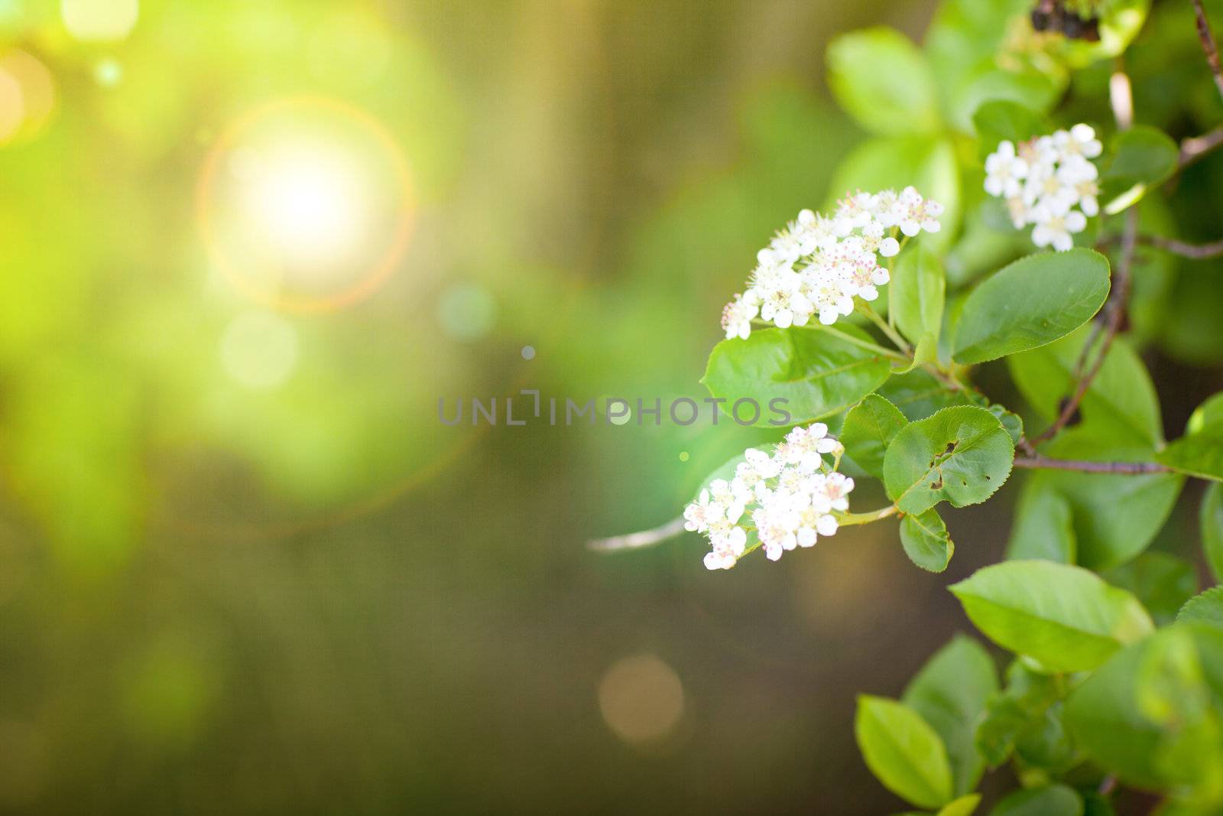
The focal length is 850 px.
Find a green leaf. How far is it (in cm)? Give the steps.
Position in the image: (1053, 613)
Edge pixels: (951, 589), (1149, 632)
Size in the image = √((1149 - 951)² + (632 - 589)²) = 203 px
True size ≈ 4.4 cm
Depth = focal length · true size / size in the image = 850 · 4.4 / 203 = 18.4 cm
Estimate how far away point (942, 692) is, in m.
0.266
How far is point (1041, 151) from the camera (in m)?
0.214
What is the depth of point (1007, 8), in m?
0.275
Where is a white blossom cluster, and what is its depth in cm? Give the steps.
Position in the image: (829, 261)
Edge pixels: (721, 326), (937, 202)
Size in the image = √((937 - 721)² + (326 - 202)²) = 249 px
True size ≈ 5.5 cm
Depth = focal length · true size / size in the image = 850 · 5.5 / 249 = 18.8 cm
